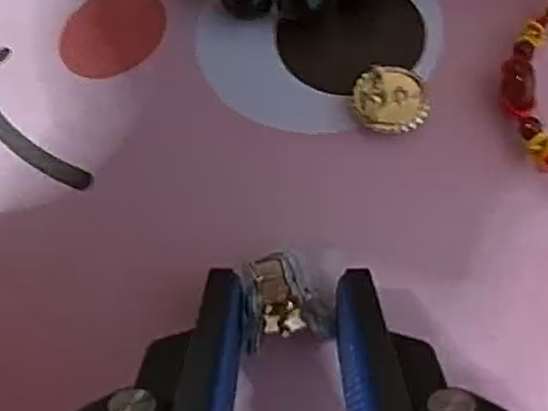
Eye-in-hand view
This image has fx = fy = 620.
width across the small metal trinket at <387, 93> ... 0.8 inches
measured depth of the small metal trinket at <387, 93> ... 6.0 inches
